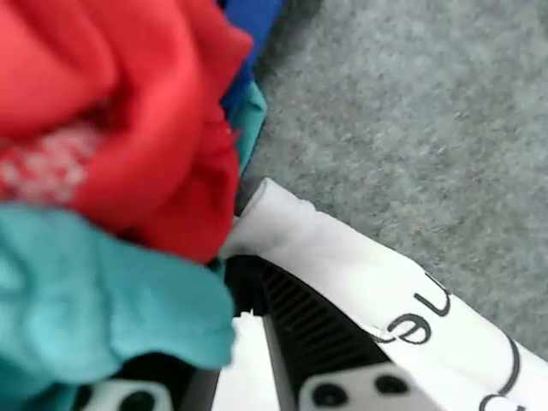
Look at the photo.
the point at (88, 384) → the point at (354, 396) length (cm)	5
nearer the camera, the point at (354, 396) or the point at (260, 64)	point at (354, 396)
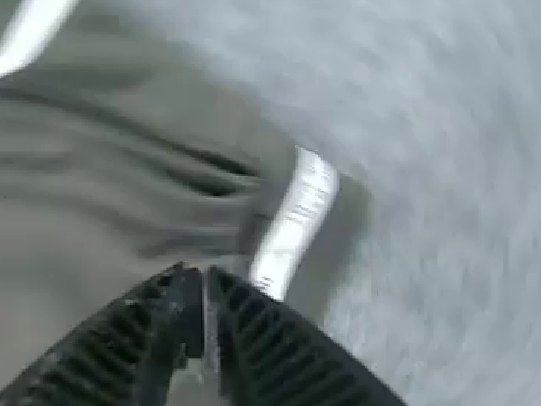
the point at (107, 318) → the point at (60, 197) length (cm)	8
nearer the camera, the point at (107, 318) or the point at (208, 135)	point at (107, 318)
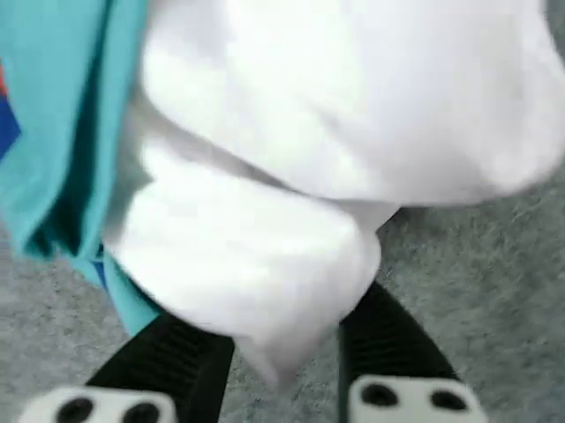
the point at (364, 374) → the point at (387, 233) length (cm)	12
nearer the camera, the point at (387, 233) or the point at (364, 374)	point at (364, 374)
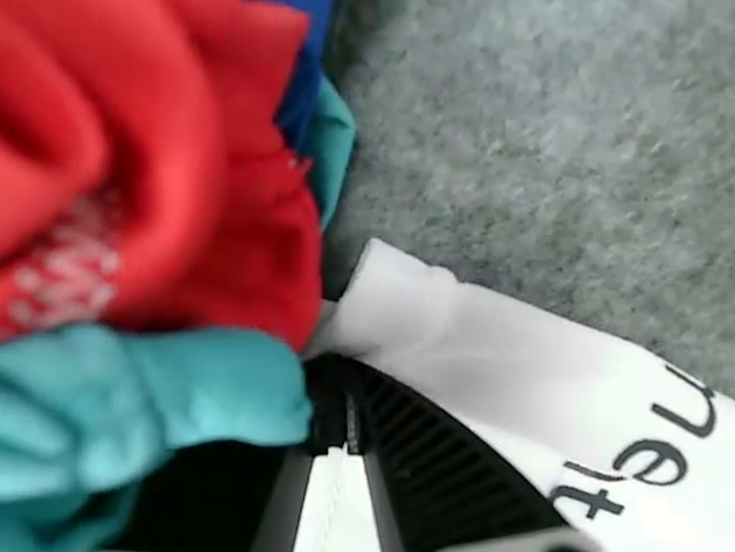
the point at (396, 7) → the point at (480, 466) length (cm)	8
